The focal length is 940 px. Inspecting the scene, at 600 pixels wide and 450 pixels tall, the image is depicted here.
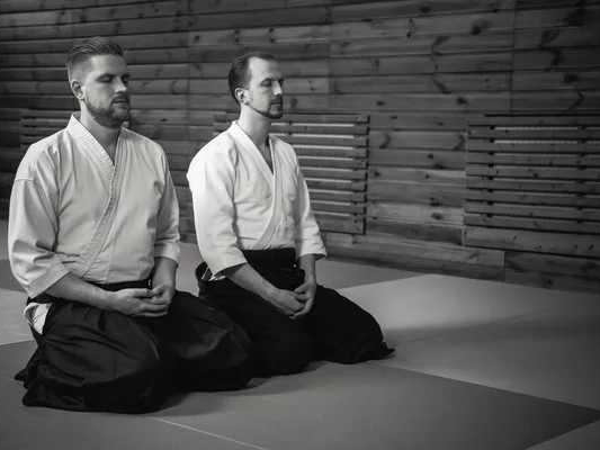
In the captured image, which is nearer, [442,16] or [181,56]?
[442,16]

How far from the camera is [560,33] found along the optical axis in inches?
210

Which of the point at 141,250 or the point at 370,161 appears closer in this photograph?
the point at 141,250

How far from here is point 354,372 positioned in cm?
352

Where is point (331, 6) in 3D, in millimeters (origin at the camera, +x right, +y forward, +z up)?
(213, 6352, 1483)

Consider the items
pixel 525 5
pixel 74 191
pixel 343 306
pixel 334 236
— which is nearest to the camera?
pixel 74 191

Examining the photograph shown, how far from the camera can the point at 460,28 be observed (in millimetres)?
5747

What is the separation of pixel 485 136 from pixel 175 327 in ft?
9.85

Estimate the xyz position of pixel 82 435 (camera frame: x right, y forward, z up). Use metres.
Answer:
(-0.63, 2.70, -0.61)

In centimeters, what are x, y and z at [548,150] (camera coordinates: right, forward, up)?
(144, 546, 43)

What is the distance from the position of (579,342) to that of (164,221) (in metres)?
1.91

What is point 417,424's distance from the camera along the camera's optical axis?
113 inches

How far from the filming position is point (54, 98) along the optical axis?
27.0 feet

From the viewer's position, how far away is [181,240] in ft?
24.0

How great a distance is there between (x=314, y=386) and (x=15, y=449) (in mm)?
1126

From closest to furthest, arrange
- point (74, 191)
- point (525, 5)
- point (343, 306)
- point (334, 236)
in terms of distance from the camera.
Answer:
point (74, 191) → point (343, 306) → point (525, 5) → point (334, 236)

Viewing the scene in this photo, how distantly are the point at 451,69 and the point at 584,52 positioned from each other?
2.79ft

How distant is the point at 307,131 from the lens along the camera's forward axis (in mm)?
6564

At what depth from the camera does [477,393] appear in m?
3.26

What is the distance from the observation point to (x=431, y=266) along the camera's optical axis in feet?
19.7

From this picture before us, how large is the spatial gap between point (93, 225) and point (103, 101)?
42 centimetres

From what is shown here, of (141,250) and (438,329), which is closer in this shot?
(141,250)

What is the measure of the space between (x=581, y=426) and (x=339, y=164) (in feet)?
12.2
